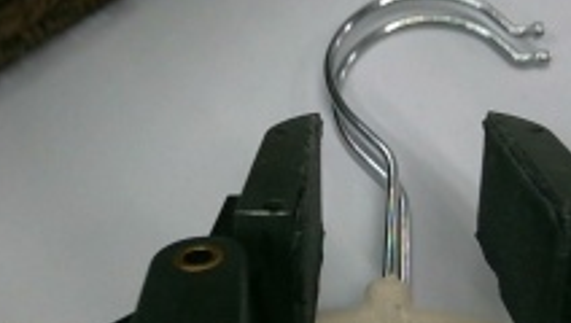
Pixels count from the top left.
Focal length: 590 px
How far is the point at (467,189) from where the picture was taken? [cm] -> It's 12.2 centimetres away.
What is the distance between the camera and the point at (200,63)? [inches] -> It's 5.9 inches away.
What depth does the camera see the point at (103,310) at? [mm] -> Roughly 125 millimetres from the viewpoint.
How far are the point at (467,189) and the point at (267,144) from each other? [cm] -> Estimated: 5.2 centimetres.
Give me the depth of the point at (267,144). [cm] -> Roughly 9.2 centimetres from the viewpoint.
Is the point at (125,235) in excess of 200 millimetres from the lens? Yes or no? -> no
